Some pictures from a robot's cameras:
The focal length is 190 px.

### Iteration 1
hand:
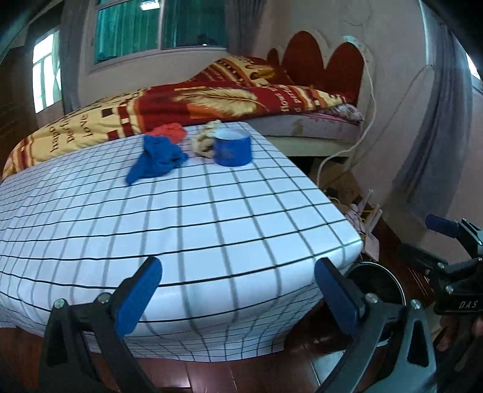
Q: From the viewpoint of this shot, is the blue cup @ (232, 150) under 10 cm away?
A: No

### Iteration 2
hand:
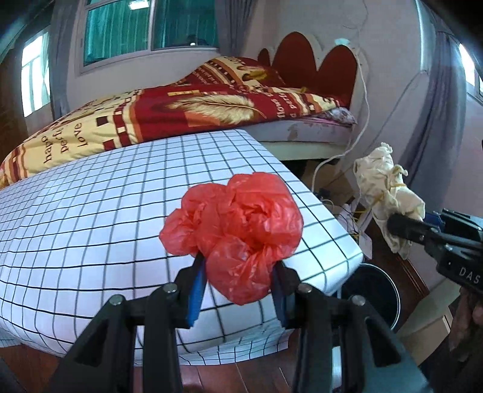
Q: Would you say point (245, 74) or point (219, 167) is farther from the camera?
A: Point (245, 74)
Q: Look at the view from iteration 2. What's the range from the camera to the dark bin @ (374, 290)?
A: About 42.9 cm
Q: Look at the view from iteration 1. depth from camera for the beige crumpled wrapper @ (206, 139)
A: About 35.7 cm
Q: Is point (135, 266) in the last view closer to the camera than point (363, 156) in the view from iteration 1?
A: Yes
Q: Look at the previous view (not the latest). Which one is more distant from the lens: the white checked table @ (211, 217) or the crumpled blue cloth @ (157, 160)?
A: The crumpled blue cloth
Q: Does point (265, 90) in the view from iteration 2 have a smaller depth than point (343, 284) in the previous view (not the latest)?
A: No
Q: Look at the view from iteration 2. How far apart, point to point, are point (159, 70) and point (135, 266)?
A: About 200.3 cm
